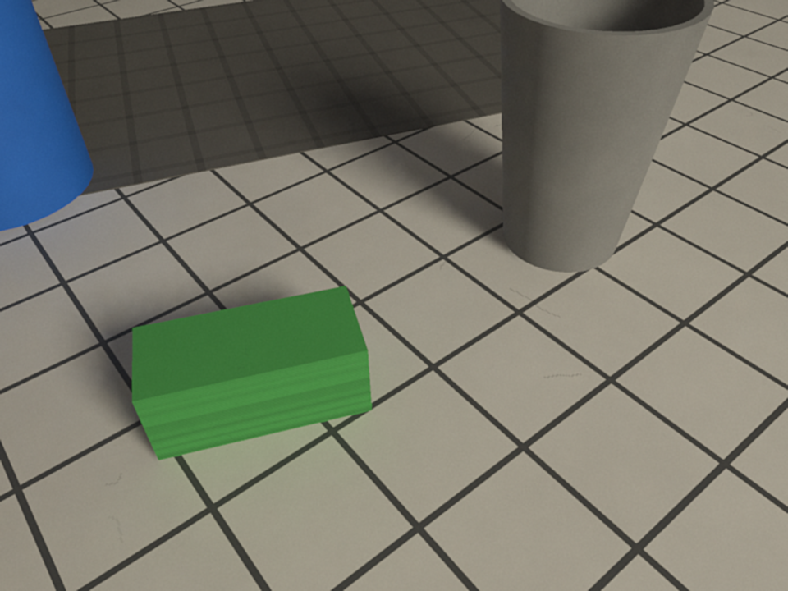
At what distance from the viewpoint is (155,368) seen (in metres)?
0.210

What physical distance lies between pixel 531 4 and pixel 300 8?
306 millimetres

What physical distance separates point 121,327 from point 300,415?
0.092m

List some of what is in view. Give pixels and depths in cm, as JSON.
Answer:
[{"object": "block", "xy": [249, 371], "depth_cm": 20.8}]

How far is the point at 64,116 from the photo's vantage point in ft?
1.045

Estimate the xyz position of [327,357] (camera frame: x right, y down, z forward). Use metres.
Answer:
(-0.021, 0.020, 0.212)

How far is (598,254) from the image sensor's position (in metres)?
0.282

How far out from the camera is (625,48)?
0.689 feet

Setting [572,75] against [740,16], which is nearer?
[572,75]

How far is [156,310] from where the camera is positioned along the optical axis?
0.274 metres

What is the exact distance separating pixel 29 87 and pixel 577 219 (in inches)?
9.45

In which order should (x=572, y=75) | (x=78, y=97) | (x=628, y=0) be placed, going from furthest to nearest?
(x=78, y=97) → (x=628, y=0) → (x=572, y=75)

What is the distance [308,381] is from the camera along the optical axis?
8.50 inches

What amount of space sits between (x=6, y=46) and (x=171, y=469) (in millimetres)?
191

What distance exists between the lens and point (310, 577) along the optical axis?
0.192m

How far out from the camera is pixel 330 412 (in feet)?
0.753

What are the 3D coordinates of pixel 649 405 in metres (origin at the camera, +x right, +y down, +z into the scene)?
(0.089, 0.038, 0.234)

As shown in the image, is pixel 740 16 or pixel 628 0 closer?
pixel 628 0
